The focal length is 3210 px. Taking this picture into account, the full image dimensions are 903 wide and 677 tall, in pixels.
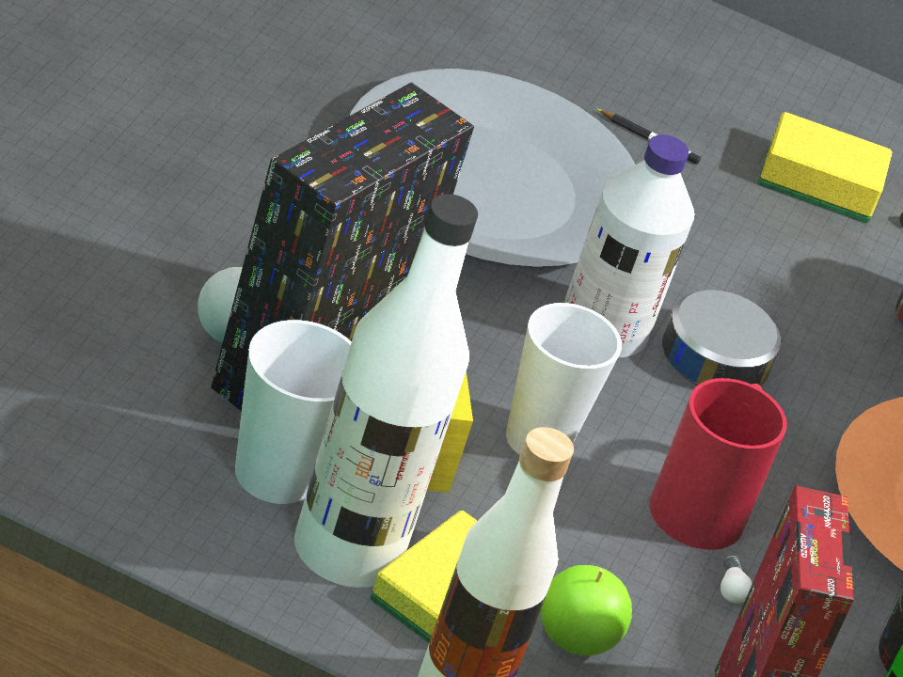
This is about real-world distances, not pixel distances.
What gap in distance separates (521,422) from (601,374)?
3.00 inches

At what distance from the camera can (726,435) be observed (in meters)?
2.286

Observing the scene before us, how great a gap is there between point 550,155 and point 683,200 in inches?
9.96

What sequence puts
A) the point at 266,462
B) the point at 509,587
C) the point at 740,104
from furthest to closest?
the point at 740,104
the point at 266,462
the point at 509,587

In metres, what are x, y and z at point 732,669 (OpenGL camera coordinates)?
(0.186, -0.219, -2.127)

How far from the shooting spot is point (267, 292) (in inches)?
86.23

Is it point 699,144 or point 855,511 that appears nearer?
point 855,511

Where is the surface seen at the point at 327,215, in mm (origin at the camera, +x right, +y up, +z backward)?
(-82, 81, -2123)

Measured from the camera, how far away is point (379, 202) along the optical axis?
2.166 meters

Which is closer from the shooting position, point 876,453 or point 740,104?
point 876,453

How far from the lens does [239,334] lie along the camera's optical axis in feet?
7.302

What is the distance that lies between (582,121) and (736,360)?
0.299m

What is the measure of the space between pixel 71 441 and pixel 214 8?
1.775 feet

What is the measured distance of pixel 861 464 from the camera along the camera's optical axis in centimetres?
235.9

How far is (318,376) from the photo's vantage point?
2.198 metres

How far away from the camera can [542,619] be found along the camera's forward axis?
7.044ft

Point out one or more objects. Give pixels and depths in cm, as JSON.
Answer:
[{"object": "cup", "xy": [561, 370], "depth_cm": 222.6}]

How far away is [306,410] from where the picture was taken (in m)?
2.127
